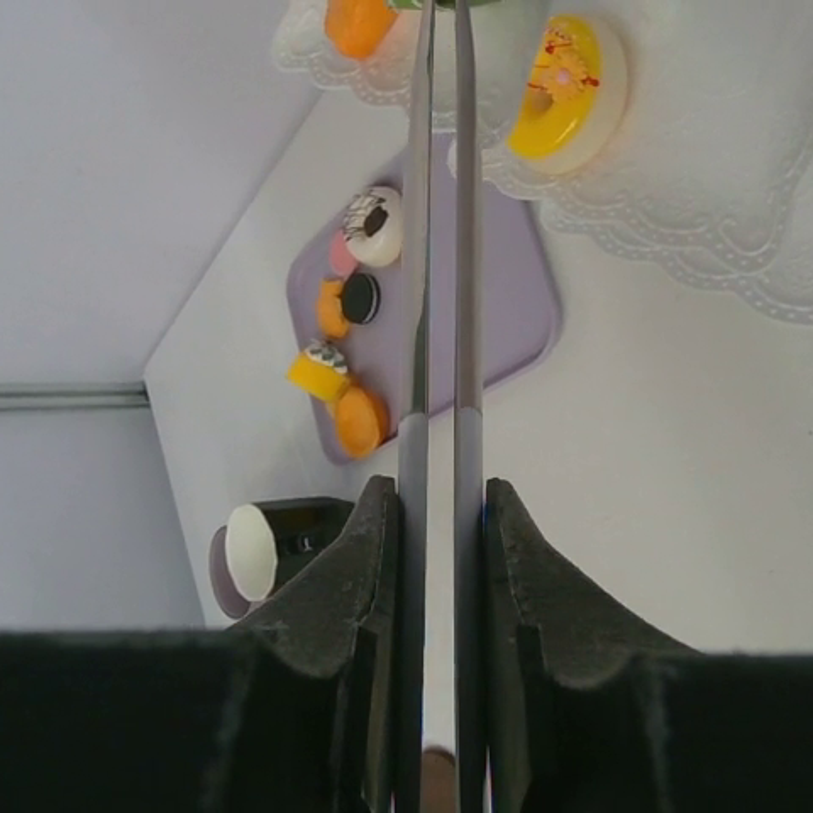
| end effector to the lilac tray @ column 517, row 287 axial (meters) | 0.324 |
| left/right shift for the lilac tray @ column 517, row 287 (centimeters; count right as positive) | 4.7 |
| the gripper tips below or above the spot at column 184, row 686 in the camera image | above |
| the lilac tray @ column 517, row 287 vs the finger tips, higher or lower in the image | higher |
